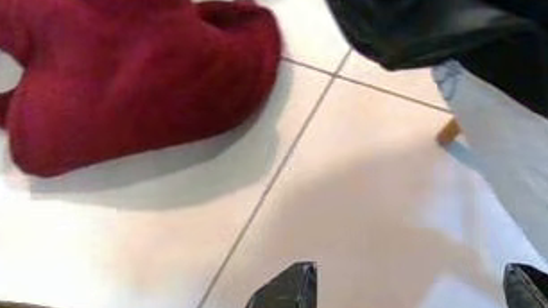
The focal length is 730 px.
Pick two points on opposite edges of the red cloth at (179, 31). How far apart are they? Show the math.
Real span ≈ 31.4 cm
Opposite edges: (24, 70), (268, 9)
Span in pixels = sqrt((268 - 24)^2 + (70 - 9)^2) = 252 px
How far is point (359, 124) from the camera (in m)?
0.926
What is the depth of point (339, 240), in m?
0.844
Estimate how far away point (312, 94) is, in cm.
95.4
